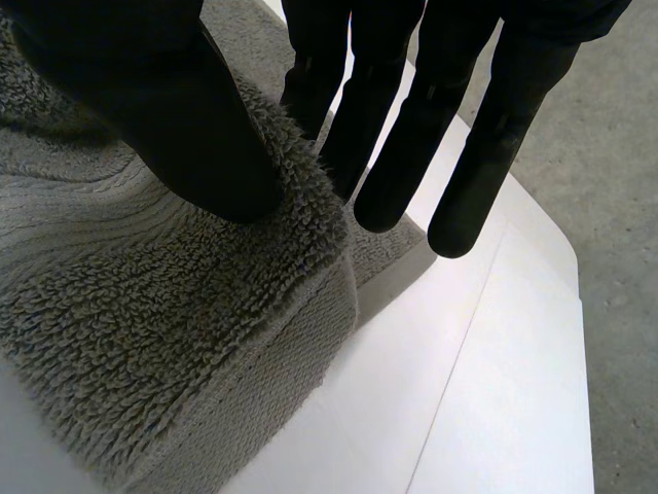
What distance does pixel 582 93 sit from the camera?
525 millimetres

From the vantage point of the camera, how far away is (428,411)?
20.6 cm

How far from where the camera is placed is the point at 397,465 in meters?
0.178

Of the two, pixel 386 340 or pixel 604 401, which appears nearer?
pixel 386 340

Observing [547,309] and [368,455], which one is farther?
[547,309]

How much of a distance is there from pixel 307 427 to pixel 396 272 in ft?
0.391

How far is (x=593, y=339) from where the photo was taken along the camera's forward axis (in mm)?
642

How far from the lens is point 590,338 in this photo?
645mm

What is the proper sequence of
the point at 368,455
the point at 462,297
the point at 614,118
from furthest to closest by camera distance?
the point at 614,118 > the point at 462,297 > the point at 368,455

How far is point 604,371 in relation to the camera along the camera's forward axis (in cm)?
65.5

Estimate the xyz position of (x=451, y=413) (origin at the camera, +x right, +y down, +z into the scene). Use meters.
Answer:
(0.068, 0.091, 0.216)

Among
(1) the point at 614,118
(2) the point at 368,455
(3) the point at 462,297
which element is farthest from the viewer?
(1) the point at 614,118

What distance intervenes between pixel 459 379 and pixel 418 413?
0.045 meters

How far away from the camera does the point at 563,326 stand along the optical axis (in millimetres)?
368

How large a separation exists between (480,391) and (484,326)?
0.056 meters

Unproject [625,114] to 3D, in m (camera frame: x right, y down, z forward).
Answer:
(0.383, -0.164, 0.512)

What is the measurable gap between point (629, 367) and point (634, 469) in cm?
21.1

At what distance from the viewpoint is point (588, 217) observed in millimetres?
578

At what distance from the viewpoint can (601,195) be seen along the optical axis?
560 millimetres

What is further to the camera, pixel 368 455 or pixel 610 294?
pixel 610 294

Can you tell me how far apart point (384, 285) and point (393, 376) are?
0.180 feet

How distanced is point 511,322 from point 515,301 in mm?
33

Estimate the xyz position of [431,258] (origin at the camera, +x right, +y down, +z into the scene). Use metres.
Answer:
(0.075, 0.011, 0.287)
